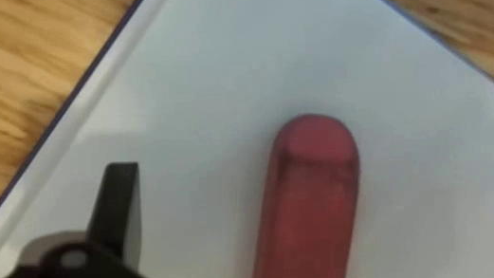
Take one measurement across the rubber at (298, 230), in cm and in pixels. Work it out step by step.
Physical span ≈ 2.2 cm
Endpoints: (259, 225), (351, 239)
Apparent span = √((351 − 259)² + (239 − 225)²) = 93 px
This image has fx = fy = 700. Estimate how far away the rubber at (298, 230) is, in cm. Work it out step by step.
Depth = focal length × physical span ÷ apparent span = 700 × 2.2 ÷ 93 = 16.6 cm
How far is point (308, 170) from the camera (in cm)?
16.2
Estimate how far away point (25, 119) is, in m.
0.198
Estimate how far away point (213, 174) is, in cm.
19.7
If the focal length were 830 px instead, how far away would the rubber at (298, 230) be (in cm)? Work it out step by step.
Depth = focal length × physical span ÷ apparent span = 830 × 2.2 ÷ 93 = 19.6 cm
